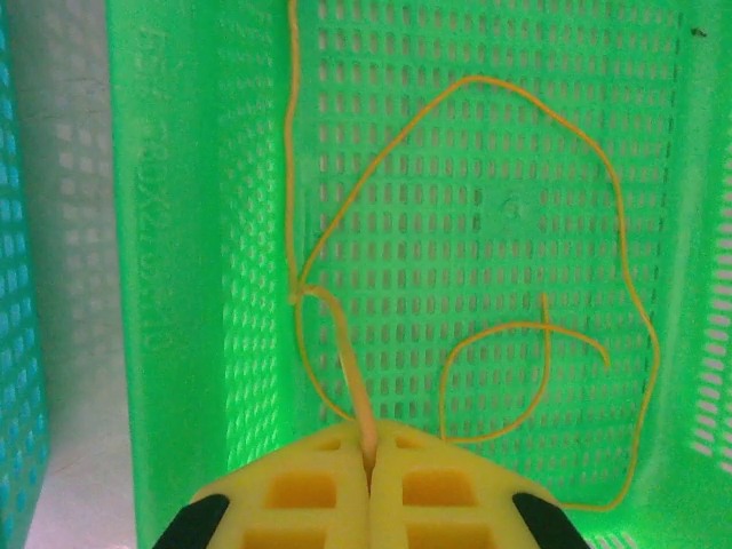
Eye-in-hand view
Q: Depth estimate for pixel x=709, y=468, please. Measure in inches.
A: around 8.4 in
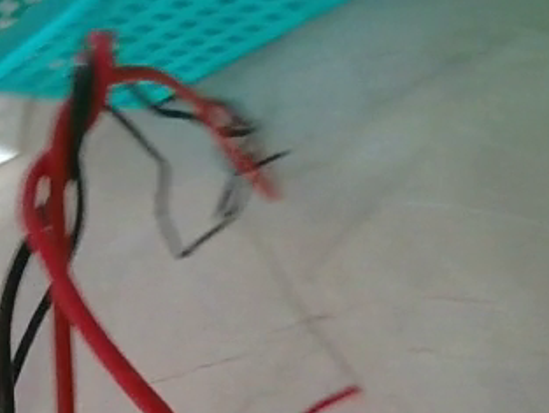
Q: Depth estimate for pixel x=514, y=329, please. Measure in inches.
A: around 8.1 in
